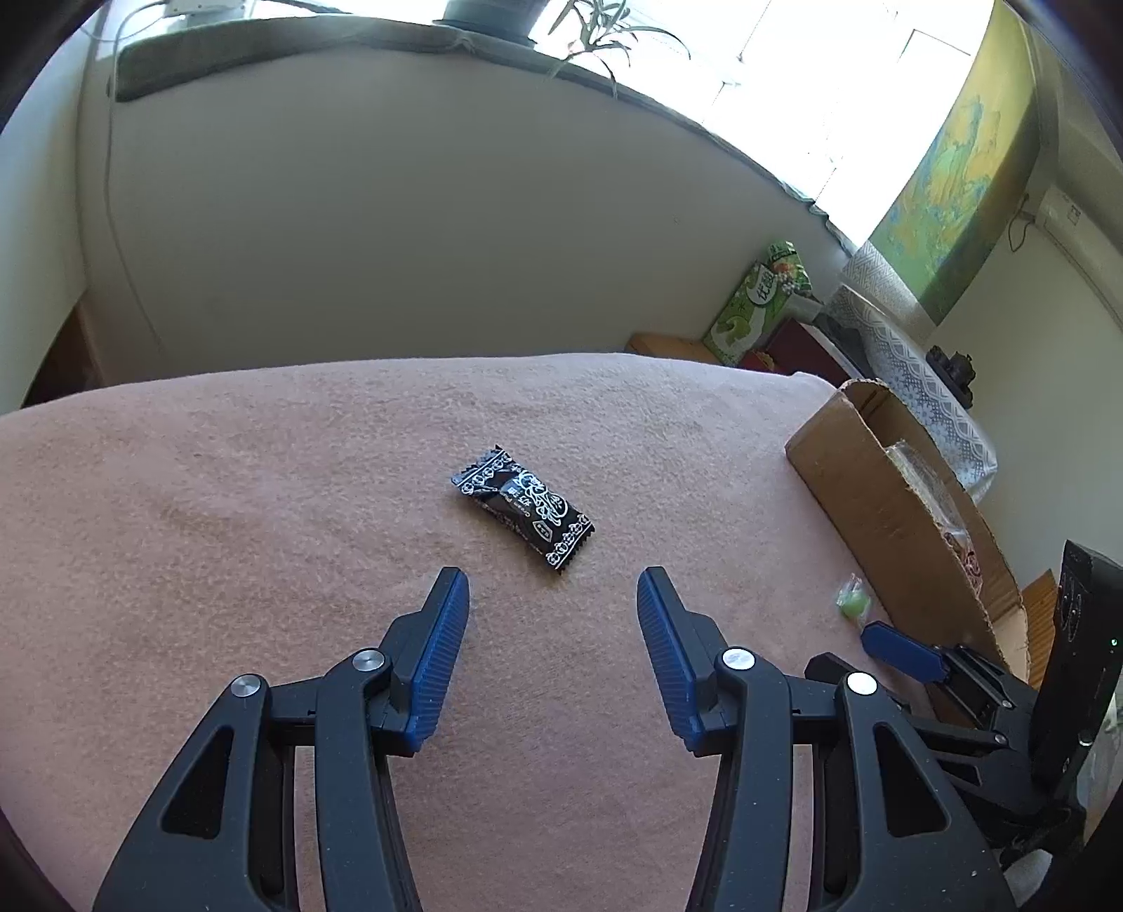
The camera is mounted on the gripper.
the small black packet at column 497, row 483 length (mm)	50
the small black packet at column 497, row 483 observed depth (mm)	156
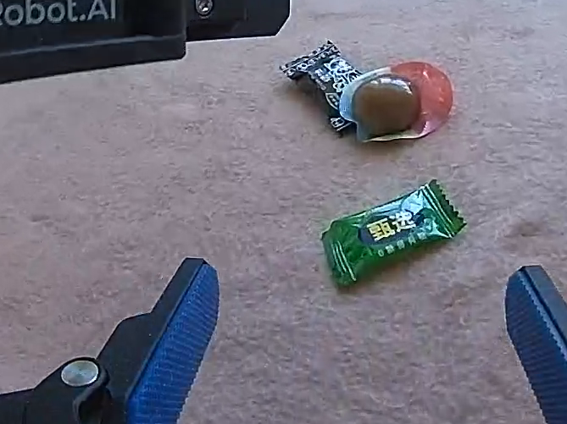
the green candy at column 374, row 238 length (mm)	46
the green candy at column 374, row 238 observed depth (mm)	172
